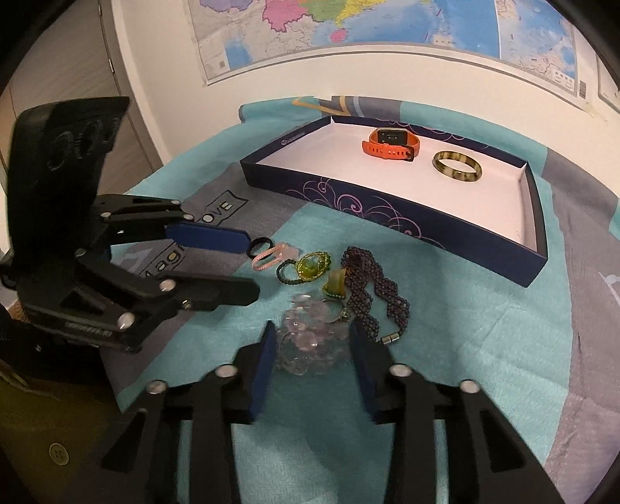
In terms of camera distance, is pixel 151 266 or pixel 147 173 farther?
pixel 147 173

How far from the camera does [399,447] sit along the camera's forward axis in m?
0.05

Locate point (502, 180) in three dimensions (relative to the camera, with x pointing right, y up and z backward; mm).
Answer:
(229, 105, -201)

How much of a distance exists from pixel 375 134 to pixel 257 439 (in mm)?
333

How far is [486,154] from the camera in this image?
21.1cm

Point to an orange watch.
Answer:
(391, 144)

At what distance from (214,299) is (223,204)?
166 millimetres

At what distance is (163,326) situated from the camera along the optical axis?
153 millimetres

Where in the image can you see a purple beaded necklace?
(360,300)

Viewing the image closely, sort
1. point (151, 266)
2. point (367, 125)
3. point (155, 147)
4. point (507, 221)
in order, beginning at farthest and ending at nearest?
point (155, 147) → point (367, 125) → point (151, 266) → point (507, 221)

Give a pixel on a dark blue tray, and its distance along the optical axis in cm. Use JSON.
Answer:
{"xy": [387, 211], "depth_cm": 16.6}

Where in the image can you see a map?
(348, 30)

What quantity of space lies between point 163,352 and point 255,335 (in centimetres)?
7.3

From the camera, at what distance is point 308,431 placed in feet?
0.32

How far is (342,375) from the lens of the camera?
115 mm

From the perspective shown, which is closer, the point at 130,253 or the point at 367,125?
the point at 130,253

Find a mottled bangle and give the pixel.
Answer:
(457, 166)

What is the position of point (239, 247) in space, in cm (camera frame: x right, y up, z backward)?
(-5.1, 1.5, -16.4)

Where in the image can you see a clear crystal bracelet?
(310, 341)

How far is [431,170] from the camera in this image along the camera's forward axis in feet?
0.74

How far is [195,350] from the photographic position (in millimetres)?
137

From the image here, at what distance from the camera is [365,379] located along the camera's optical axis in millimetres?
80

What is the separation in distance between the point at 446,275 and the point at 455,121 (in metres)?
0.30
